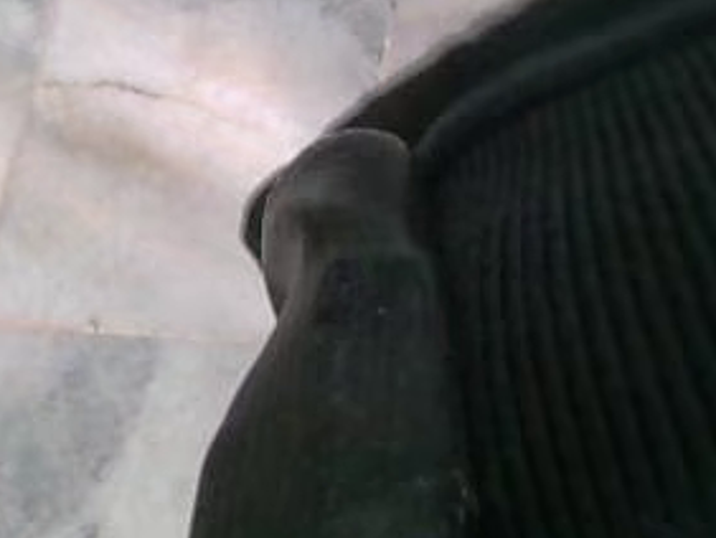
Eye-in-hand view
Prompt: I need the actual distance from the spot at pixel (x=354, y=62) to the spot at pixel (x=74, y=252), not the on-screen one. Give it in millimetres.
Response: around 267mm

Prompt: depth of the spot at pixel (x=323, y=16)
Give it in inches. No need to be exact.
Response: around 33in

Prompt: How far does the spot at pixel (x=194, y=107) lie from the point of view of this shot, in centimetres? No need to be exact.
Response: around 79cm

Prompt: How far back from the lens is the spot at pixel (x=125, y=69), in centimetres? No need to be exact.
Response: around 79cm

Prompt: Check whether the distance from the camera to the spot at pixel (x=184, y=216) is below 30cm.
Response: nope

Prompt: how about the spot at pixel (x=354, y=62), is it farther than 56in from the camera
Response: nope

